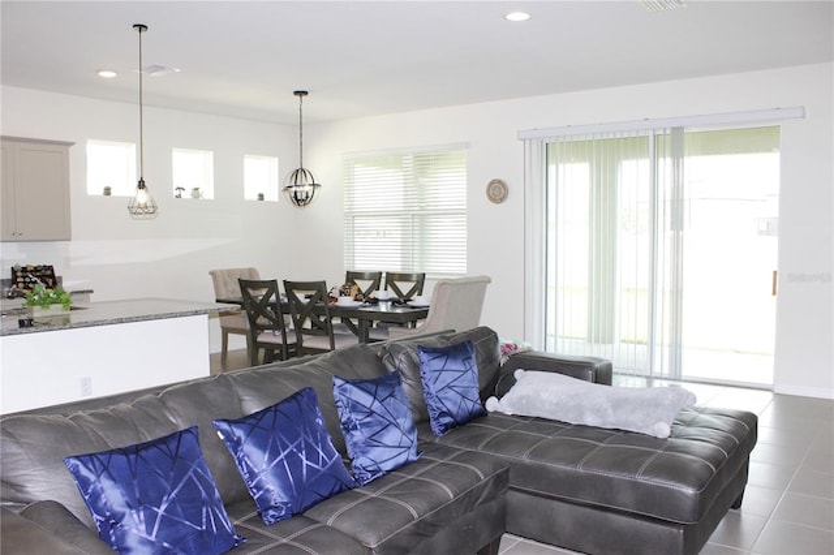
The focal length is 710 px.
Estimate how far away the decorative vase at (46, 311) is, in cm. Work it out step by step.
Opposite edges: (28, 312), (70, 308)
Real span ≈ 26.4 cm
Apparent span = √((70 − 28)² + (312 − 308)²) = 42 px
Distance from the camera = focal length × real span ÷ apparent span = 710 × 26.4 ÷ 42 = 446.3 cm
